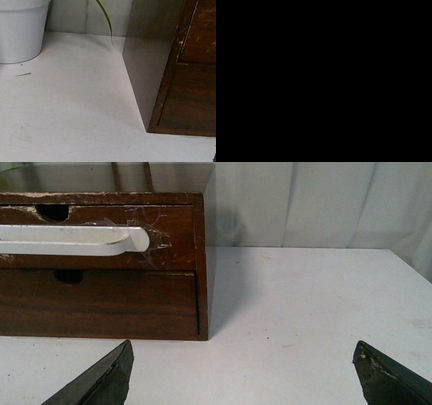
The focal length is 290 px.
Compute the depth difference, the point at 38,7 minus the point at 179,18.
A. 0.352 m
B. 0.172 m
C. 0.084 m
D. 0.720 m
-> B.
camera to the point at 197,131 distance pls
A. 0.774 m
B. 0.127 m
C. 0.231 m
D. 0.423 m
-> D.
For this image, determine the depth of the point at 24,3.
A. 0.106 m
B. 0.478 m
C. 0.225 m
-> B.
